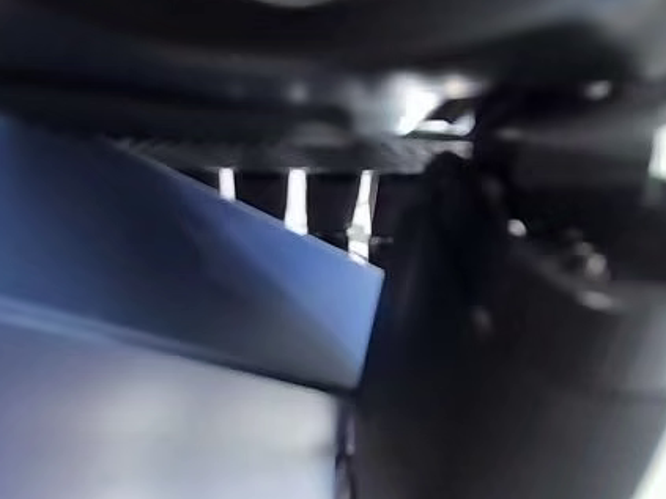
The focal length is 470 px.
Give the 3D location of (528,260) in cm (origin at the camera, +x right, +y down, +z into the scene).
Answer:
(1.9, 0.1, 4.8)

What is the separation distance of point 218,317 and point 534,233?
0.049 meters

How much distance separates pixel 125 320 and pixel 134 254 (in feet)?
0.038

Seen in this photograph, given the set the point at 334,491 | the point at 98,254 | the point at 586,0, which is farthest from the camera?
the point at 334,491

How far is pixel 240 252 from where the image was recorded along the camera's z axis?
0.287ft

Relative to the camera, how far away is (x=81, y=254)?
2.62 inches

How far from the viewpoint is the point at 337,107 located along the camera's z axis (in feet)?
0.179

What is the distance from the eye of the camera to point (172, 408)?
7.4cm

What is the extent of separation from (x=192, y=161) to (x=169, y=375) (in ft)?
0.121

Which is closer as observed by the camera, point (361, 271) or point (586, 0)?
point (586, 0)

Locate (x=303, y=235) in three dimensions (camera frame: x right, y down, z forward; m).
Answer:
(-0.007, -0.003, 0.105)

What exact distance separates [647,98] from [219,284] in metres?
0.063

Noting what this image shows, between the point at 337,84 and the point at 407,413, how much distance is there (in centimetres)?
4.2

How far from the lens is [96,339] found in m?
0.062

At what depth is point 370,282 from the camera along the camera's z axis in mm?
110

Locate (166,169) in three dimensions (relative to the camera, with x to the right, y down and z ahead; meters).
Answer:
(-0.031, -0.015, 0.086)

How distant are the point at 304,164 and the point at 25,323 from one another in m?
0.044

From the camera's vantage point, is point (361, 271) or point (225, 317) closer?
point (225, 317)

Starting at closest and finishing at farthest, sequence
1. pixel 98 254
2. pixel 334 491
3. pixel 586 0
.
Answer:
pixel 586 0
pixel 98 254
pixel 334 491

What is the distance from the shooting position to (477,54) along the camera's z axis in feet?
0.169

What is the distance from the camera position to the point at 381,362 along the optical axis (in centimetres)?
6.8

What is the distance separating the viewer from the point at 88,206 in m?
0.071

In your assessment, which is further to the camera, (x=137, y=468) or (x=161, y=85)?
(x=137, y=468)
